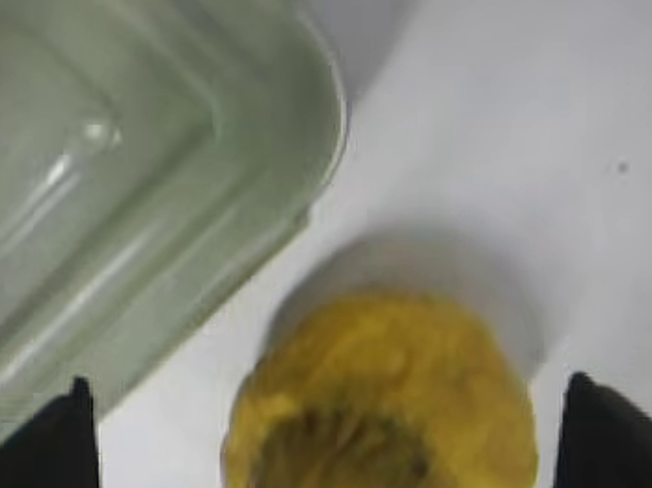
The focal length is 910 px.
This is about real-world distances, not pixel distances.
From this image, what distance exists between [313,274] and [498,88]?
70 millimetres

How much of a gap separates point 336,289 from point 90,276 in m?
0.08

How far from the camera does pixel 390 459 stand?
189 mm

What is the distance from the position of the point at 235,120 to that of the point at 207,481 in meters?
0.13

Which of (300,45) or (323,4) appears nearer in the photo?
(300,45)

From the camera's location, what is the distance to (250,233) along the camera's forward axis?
19.1 centimetres

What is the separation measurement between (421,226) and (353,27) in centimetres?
5.5

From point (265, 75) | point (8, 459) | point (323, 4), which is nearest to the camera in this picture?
point (8, 459)

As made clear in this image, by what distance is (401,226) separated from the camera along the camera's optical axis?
245 millimetres

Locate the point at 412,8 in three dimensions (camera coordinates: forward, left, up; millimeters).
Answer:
(232, -22, 60)

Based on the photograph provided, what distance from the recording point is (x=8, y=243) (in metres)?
0.19

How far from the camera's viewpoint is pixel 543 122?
9.36 inches

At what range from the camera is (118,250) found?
7.40 inches

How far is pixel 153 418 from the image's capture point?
0.853ft

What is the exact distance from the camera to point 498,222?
0.24 meters

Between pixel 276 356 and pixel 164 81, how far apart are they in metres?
0.08

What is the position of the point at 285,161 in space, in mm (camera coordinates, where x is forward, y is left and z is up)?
(186, 8, 17)

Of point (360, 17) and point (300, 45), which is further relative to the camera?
point (360, 17)

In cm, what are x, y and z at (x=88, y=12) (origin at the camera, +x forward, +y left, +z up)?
(17.8, 4.6, 4.5)

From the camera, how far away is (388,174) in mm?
242

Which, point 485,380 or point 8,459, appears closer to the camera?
point 8,459

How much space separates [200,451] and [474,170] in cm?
11.1

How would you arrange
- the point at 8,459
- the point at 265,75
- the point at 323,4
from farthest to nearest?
the point at 323,4 > the point at 265,75 > the point at 8,459
